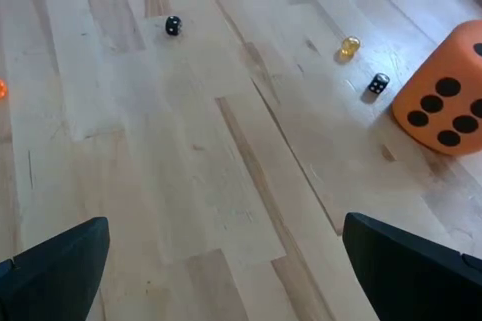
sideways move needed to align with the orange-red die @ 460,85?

Approximately 19 centimetres right.

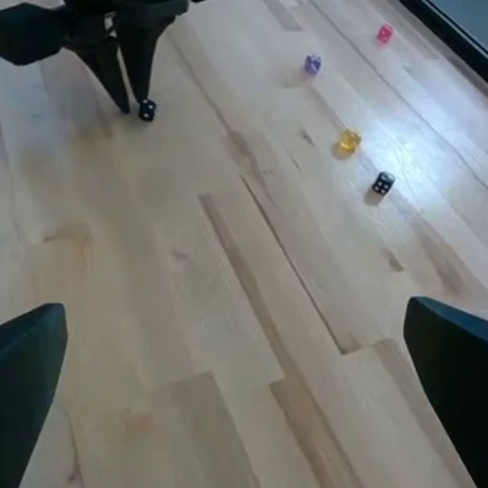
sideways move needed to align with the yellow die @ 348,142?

Approximately 12 centimetres right.

